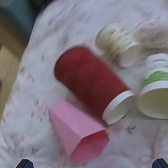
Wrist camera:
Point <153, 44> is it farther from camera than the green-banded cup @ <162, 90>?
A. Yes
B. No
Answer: A
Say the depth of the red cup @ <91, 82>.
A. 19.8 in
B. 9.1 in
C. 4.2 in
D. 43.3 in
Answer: B
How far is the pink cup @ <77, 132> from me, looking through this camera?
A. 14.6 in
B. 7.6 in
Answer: B
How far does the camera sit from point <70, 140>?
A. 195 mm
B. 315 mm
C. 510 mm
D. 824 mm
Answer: A
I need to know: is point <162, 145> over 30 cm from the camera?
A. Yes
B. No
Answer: B
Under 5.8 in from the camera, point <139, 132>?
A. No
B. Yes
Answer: A
